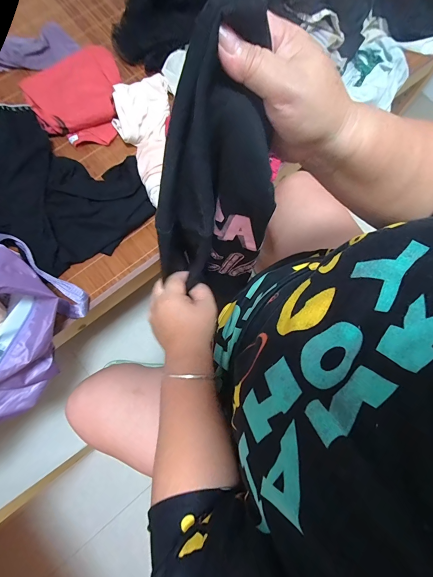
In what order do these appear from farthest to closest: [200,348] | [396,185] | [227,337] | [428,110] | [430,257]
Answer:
[428,110] > [227,337] > [200,348] > [396,185] > [430,257]

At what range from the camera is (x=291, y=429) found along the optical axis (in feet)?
0.595

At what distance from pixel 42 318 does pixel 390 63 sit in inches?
40.78

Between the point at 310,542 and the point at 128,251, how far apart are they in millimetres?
621

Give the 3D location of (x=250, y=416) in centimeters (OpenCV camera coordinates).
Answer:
(2.4, 9.1, 20.8)

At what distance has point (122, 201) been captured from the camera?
2.211 ft

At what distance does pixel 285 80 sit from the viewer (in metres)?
0.183

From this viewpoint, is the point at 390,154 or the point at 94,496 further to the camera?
the point at 94,496

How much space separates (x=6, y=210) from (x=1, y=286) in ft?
0.910

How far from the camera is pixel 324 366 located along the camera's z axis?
201 mm

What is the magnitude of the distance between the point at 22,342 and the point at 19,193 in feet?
1.132

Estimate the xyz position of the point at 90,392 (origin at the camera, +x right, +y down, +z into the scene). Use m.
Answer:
(-0.213, 0.175, 0.494)

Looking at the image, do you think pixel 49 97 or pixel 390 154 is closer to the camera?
pixel 390 154

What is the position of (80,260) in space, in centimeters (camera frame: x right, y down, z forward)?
(-31.0, -6.3, 66.9)

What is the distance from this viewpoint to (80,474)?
106.1 cm

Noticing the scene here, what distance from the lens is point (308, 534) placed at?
0.490 ft

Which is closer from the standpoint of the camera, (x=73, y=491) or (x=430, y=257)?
(x=430, y=257)

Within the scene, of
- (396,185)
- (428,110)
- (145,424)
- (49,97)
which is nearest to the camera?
(396,185)

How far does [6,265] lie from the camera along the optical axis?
49.3cm

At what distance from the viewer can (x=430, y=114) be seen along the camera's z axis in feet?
3.891

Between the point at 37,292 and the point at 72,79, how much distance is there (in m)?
0.577

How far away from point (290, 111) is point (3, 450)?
1.252m

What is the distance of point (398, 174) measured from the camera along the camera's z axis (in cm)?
25.0
